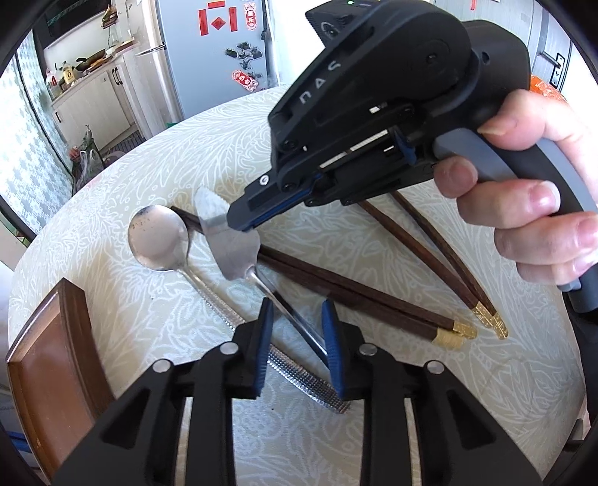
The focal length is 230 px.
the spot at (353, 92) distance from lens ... 6.2 centimeters
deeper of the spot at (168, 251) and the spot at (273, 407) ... The spot at (168, 251)
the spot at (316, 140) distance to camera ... 8.0 centimeters
